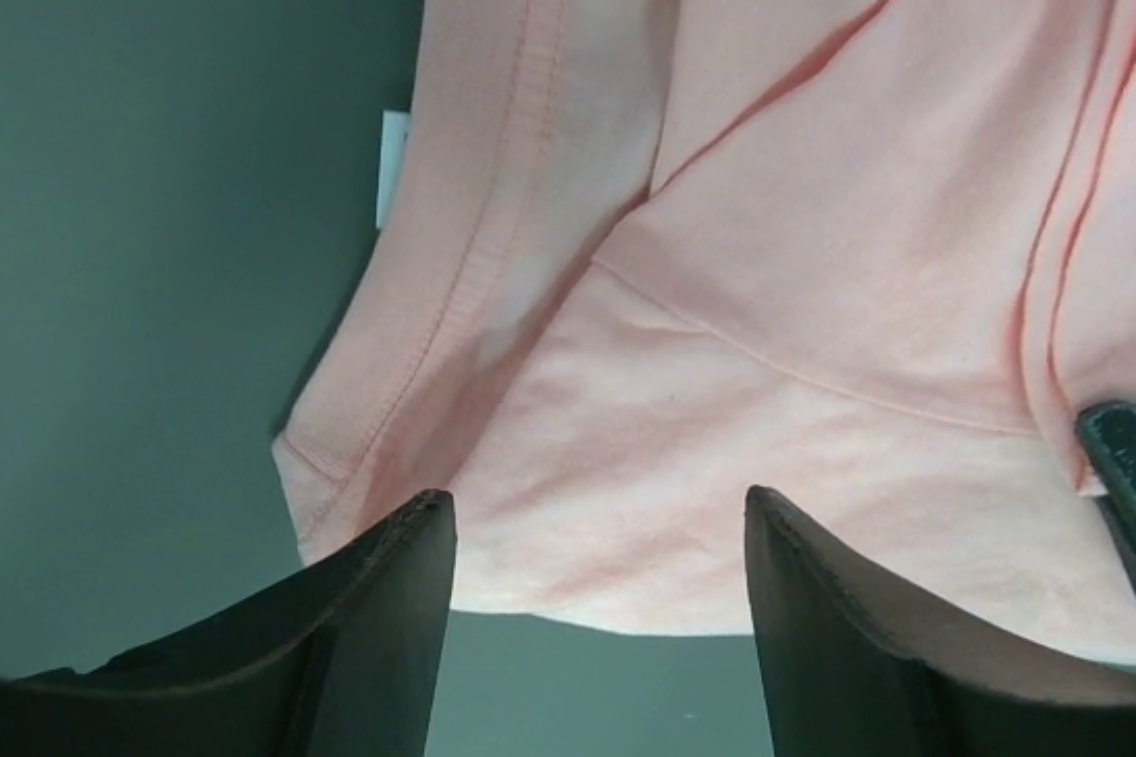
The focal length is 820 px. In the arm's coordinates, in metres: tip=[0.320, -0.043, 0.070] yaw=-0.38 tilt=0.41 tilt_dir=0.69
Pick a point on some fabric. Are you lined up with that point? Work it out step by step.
Fabric: pixel (804, 200)
Spot straight below the gripper: (561, 400)
Error right in the picture ≈ 0.056 m
Error up in the picture ≈ 0.041 m
Picture right, in the arm's axes = (cos(yaw), sin(yaw)) = (cos(-0.38), sin(-0.38)) = (0.929, -0.371)
Picture up, in the arm's axes = (-sin(yaw), cos(yaw)) = (0.371, 0.929)
Move = error right × picture right + error up × picture up = 0.056 × (0.929, -0.371) + 0.041 × (0.371, 0.929) = (0.067, 0.017) m
Target = tip + move = (0.320, -0.043) + (0.067, 0.017) = (0.387, -0.026) m
Length of the move = √(0.067² + 0.017²) = 0.069 m
Lined up (within 0.02 m)? 0.069 ≥ 0.02, so no
